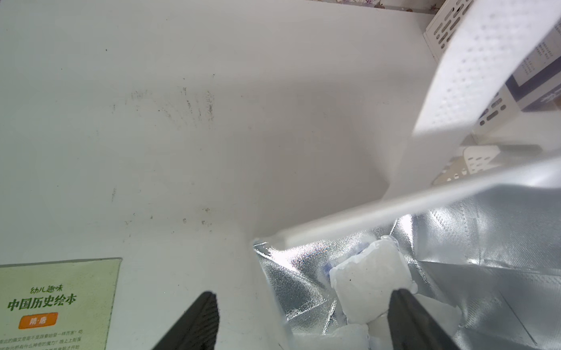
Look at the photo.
The depth of the spot at pixel (250,115) is 0.410 meters.
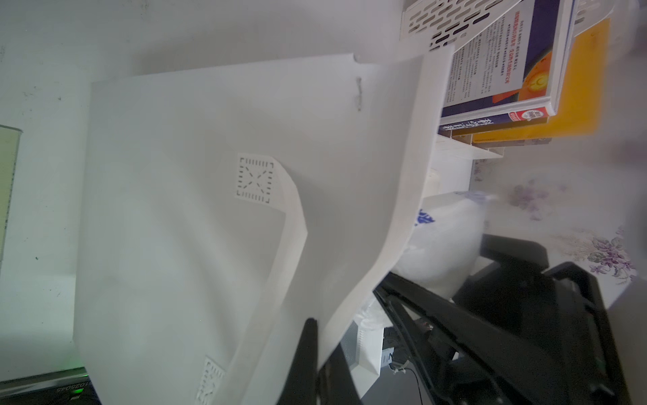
The depth of the pack at (444,245) is 0.118 meters.
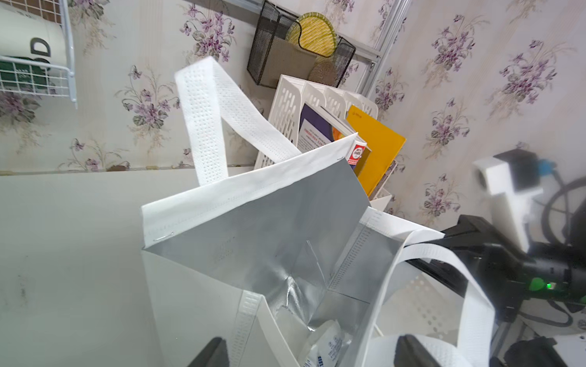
The depth of the spot at pixel (384,6) is 0.832 meters.
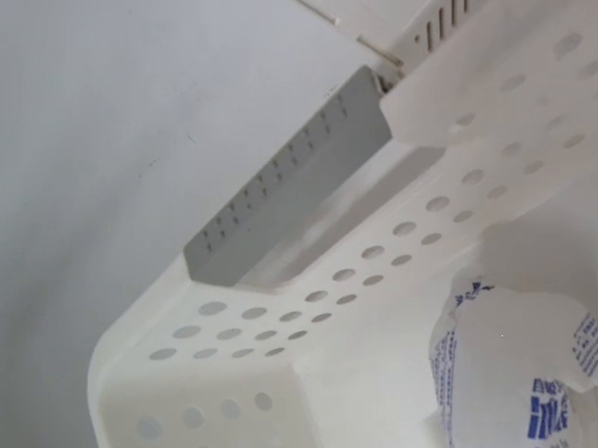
The depth of the spot at pixel (167,417) is 0.209 meters.
